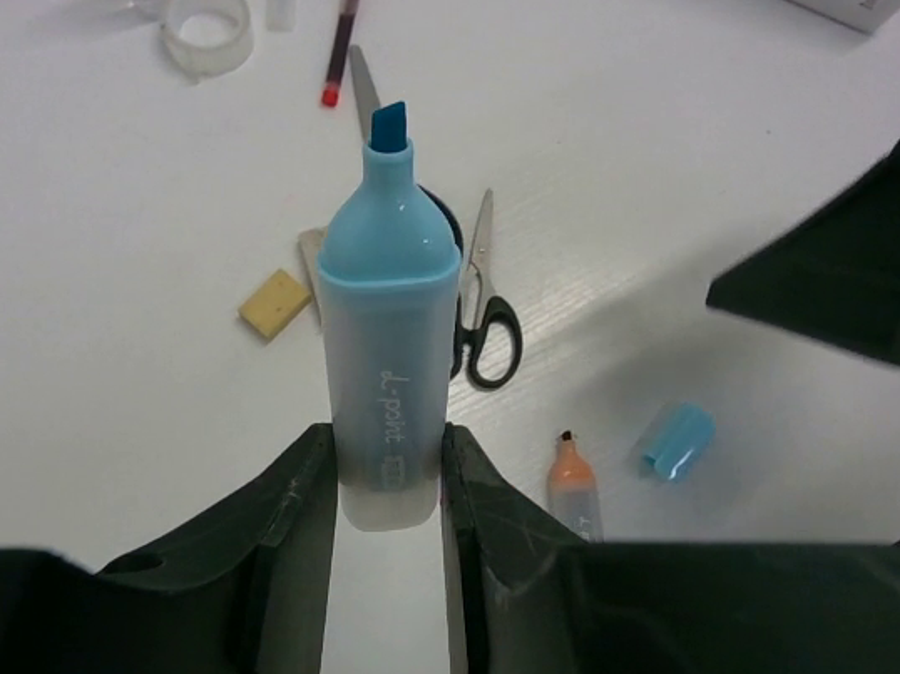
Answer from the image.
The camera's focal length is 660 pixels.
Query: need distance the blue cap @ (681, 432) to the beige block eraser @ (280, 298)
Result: 22.0 cm.
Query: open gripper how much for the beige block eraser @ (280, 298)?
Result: 2.2 cm.
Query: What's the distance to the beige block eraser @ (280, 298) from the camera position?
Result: 33.6 cm.
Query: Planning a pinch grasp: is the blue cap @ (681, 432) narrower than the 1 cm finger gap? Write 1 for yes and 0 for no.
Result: 0
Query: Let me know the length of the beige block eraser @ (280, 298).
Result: 3.2 cm.
